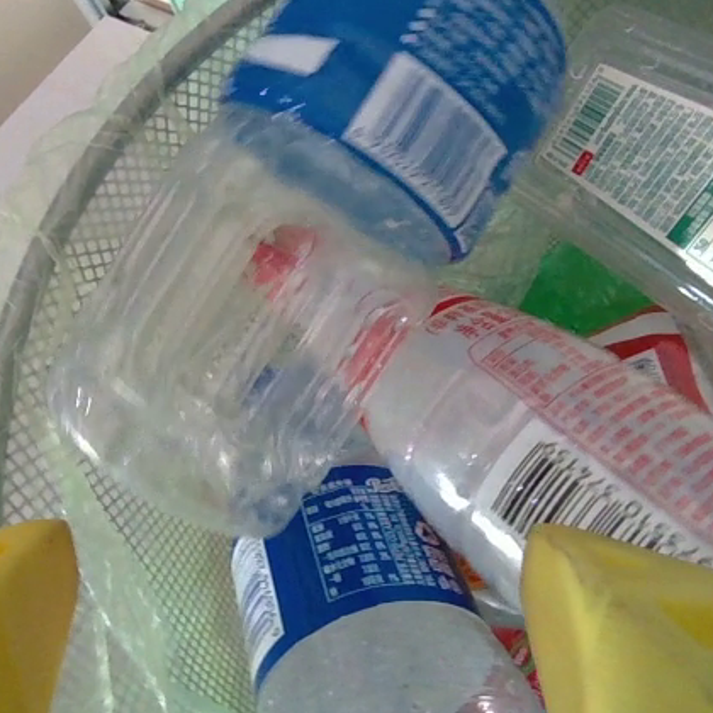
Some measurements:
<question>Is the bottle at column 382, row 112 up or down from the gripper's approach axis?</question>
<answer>Up.</answer>
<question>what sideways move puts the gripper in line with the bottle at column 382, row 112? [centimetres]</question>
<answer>Right by 1.5 centimetres.</answer>
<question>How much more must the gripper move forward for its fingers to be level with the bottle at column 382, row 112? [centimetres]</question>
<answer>About 5.4 centimetres.</answer>
